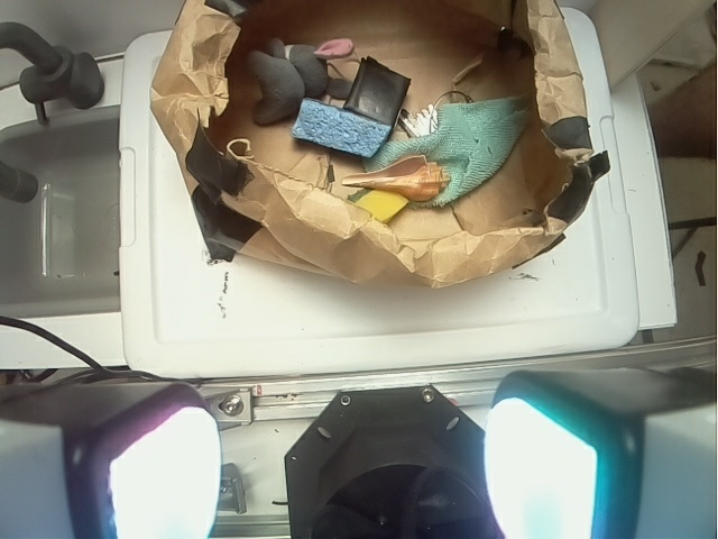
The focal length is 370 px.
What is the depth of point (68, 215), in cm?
30.5
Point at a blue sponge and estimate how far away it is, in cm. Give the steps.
Location: (330, 126)
Edge pixels: (299, 116), (382, 144)
Size in pixels = √((382 - 299)² + (144 - 116)²) = 88 px
Physical size ≈ 6.3 cm
Distance from the camera = focal length × physical size / size in pixels = 370 × 6.3 / 88 = 26.5 cm
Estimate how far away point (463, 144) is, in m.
0.271
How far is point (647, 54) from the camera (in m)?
0.237
